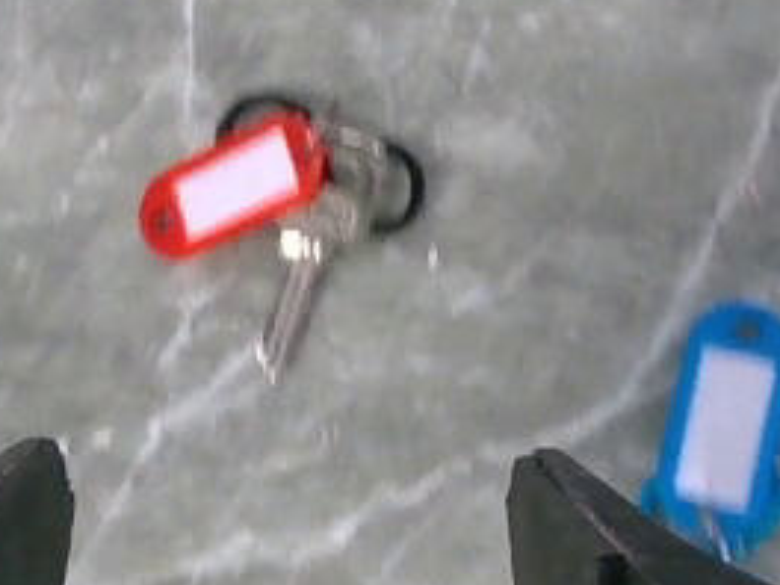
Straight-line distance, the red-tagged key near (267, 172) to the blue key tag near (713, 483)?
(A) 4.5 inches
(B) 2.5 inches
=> (A) 4.5 inches
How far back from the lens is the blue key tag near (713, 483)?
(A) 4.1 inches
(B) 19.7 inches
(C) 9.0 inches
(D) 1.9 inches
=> (C) 9.0 inches
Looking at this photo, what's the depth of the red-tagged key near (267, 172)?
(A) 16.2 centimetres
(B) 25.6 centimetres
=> (B) 25.6 centimetres
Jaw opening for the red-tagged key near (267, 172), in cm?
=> 2.0 centimetres
